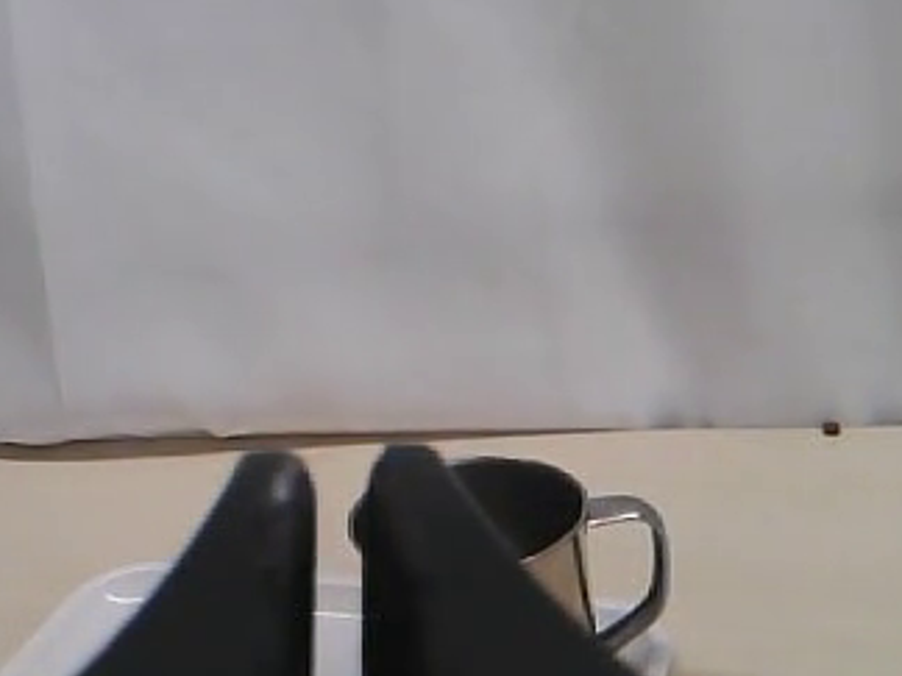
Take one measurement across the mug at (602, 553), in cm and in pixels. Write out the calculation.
Actual span ≈ 7.7 cm
Edges: (505, 456), (660, 611)
Span in pixels = √((660 - 505)² + (611 - 456)²) = 219 px
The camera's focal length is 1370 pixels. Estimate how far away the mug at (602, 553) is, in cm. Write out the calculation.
Depth = focal length · actual span / span in pixels = 1370 · 7.7 / 219 = 48.2 cm
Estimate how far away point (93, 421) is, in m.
0.773
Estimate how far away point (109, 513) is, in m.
0.699
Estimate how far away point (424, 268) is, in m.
0.692
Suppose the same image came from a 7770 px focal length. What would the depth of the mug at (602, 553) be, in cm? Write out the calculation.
Depth = focal length · actual span / span in pixels = 7770 · 7.7 / 219 = 273.2 cm
